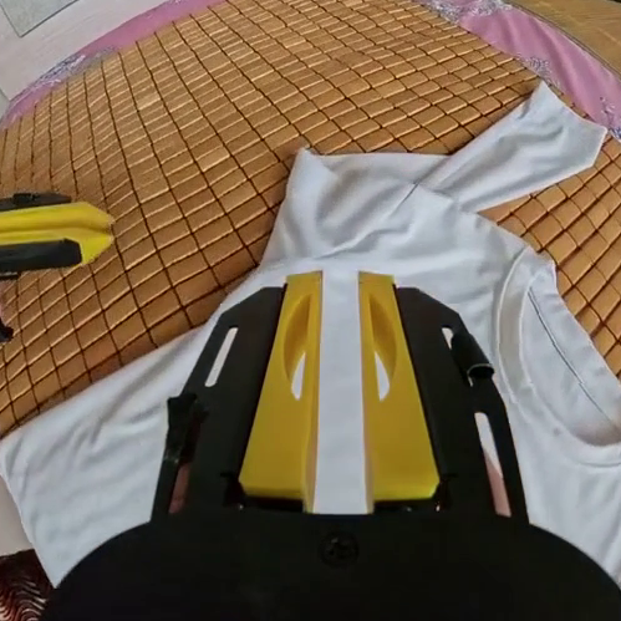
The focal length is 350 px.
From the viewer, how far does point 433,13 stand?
1.302ft

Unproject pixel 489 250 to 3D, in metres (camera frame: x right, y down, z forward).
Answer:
(0.146, -0.047, 0.257)

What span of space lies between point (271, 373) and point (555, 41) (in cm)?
65.1

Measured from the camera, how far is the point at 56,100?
441mm

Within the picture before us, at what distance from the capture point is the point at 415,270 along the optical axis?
0.26 metres

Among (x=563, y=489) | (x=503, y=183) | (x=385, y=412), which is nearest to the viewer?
(x=385, y=412)

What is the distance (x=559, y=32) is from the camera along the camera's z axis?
1.197 feet

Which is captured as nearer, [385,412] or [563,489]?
[385,412]

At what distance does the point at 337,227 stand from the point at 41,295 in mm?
317

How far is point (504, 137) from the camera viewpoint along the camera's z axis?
0.982ft

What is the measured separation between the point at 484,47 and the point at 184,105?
16.46 inches

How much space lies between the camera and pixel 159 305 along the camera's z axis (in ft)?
0.95

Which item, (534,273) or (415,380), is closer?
(415,380)

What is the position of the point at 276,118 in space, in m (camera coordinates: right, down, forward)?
(-0.040, -0.207, 0.343)

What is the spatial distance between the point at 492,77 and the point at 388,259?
1.005ft

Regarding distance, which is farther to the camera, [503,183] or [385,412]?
[503,183]

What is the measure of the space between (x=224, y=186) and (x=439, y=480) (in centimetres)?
32.4

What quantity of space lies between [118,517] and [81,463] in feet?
0.18

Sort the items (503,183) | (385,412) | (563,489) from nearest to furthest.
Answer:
1. (385,412)
2. (563,489)
3. (503,183)

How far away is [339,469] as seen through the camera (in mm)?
235

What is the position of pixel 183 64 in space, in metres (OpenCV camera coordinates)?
(-0.194, -0.351, 0.411)

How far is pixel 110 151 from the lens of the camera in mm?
367

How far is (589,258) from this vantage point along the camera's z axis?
0.836ft
